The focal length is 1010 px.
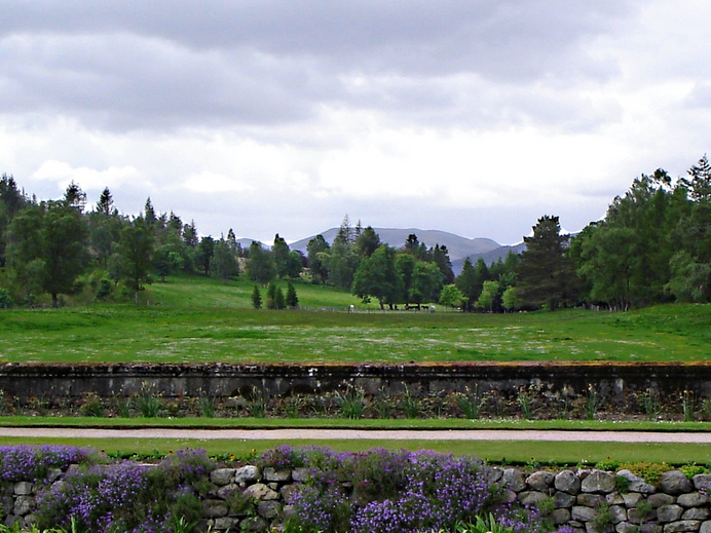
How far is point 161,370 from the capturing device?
64.1 ft

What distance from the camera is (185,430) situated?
614 inches

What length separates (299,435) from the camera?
46.9ft

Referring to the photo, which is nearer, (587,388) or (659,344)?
(587,388)

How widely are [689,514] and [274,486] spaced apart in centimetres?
469

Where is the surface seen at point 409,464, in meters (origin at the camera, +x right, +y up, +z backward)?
(0.61, -2.21, -11.19)

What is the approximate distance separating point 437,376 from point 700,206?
62.2 meters

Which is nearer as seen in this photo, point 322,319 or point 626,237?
point 322,319

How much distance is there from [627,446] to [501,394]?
5208 mm

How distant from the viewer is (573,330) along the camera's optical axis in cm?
4768

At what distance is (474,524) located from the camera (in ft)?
35.2

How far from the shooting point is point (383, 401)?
58.0 feet

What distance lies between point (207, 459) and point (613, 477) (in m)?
4.79

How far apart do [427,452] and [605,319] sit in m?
51.3

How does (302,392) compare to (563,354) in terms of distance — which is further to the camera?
(563,354)

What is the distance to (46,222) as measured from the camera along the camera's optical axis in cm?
8001

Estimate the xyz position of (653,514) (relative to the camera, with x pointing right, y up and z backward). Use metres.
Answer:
(3.15, -2.62, -10.37)

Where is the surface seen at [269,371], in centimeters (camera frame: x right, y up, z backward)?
(-154, -193, -1863)

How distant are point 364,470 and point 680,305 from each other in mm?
55163

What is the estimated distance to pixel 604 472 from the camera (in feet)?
34.8

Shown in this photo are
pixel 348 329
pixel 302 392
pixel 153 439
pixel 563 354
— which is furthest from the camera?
pixel 348 329

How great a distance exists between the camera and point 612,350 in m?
34.5

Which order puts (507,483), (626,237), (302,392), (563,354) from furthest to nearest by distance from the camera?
(626,237), (563,354), (302,392), (507,483)
